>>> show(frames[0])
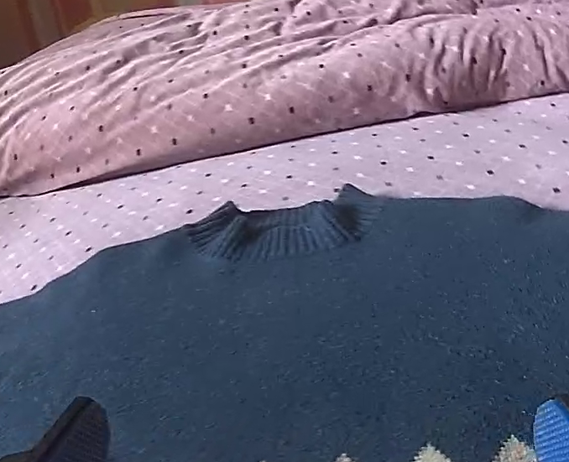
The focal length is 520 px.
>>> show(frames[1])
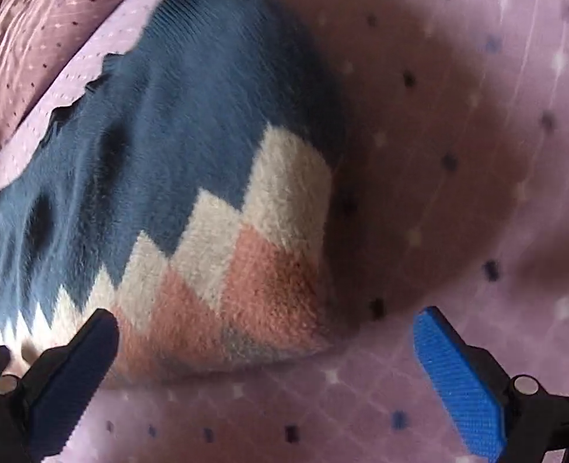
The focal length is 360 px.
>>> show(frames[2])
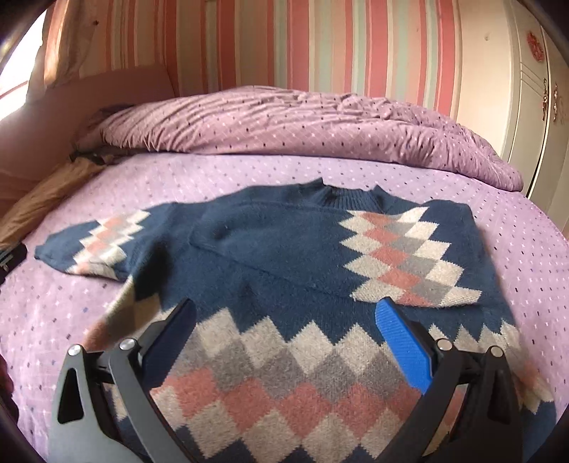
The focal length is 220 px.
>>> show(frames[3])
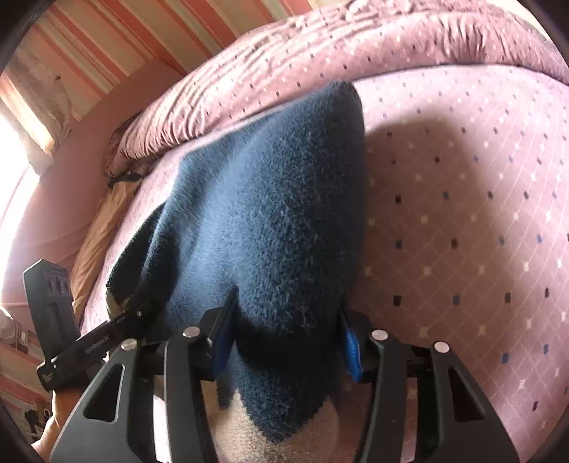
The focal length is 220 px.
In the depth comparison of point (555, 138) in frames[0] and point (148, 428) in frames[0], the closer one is point (148, 428) in frames[0].
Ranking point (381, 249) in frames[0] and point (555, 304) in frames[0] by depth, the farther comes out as point (381, 249) in frames[0].
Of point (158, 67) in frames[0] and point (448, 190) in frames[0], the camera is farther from point (158, 67) in frames[0].
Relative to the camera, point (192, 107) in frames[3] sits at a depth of 513 millimeters.
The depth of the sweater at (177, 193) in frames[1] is 172 millimeters.
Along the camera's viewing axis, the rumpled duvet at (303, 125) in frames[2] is 552 millimeters out.
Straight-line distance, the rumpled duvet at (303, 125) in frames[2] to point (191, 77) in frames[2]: 1428 millimeters.
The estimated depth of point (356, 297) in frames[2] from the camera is 213 millimeters.
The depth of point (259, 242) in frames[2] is 284 millimeters.
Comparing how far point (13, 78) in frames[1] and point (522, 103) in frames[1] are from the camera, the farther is point (13, 78) in frames[1].
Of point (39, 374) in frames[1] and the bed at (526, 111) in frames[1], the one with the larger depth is the bed at (526, 111) in frames[1].
